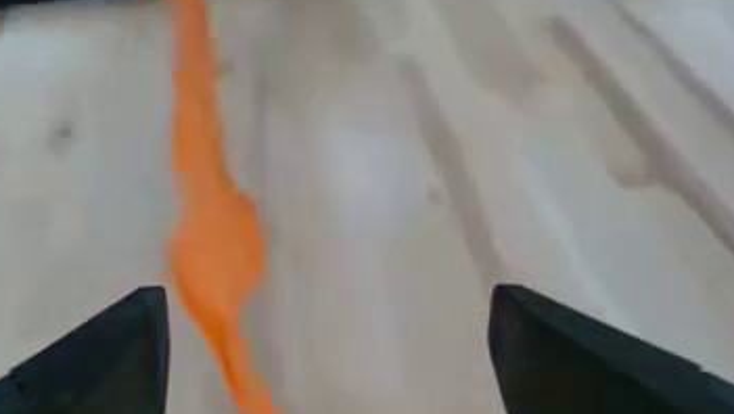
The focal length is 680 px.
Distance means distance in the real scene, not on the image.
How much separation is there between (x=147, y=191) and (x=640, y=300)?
10.06 inches

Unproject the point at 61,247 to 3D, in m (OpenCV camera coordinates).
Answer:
(-0.162, 0.022, 0.340)

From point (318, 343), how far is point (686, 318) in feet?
0.511

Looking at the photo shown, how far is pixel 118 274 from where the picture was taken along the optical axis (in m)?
0.326

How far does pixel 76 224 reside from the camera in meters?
0.354

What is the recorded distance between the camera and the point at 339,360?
290 mm

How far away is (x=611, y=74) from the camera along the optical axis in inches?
17.69

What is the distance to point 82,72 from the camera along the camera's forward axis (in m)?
0.472

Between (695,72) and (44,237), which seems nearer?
(44,237)

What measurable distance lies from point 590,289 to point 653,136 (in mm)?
127

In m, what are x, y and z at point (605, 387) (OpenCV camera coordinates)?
(0.027, 0.020, 0.081)

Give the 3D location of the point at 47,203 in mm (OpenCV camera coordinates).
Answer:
(-184, -2, 368)

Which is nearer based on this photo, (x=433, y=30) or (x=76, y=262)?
(x=76, y=262)

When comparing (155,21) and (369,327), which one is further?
(155,21)

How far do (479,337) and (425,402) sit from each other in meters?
0.041

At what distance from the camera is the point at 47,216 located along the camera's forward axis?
35.9cm

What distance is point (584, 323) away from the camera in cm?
9.5

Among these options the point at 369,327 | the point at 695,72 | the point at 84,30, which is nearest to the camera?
the point at 369,327

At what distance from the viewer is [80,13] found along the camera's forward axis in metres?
0.543

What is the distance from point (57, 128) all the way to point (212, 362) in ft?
0.737

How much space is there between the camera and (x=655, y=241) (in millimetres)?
341

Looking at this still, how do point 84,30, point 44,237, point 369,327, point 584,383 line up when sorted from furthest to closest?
1. point 84,30
2. point 44,237
3. point 369,327
4. point 584,383

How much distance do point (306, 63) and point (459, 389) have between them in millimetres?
271
